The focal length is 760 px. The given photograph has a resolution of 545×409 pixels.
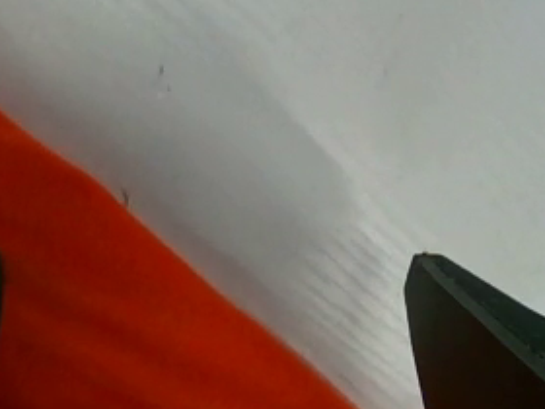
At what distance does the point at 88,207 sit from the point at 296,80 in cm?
5.0

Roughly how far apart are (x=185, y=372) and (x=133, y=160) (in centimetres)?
4.9

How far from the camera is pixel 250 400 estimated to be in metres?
0.173

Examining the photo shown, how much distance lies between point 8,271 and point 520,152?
0.116 metres

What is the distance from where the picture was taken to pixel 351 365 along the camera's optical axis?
0.590 feet

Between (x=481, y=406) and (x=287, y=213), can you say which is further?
(x=287, y=213)

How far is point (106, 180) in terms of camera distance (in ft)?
0.497

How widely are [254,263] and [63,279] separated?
1.60 inches

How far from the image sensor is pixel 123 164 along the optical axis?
0.152 metres

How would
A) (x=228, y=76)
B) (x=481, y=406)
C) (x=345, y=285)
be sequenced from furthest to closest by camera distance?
(x=345, y=285) → (x=228, y=76) → (x=481, y=406)

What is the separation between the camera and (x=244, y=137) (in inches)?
6.21

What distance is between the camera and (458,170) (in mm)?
174

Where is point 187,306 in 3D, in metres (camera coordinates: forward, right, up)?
(0.164, -0.018, -0.022)

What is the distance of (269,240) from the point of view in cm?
16.5

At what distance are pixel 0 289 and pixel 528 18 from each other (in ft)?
0.415

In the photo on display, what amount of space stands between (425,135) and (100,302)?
0.260 ft

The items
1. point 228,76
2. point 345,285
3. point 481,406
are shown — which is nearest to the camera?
point 481,406

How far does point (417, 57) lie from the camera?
0.164m

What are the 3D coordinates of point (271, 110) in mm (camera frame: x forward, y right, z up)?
(158, 0, 20)

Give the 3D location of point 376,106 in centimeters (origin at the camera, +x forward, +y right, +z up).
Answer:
(16.4, 2.2, 2.1)

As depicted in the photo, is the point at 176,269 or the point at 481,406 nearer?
the point at 481,406

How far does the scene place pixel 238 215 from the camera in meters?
0.162
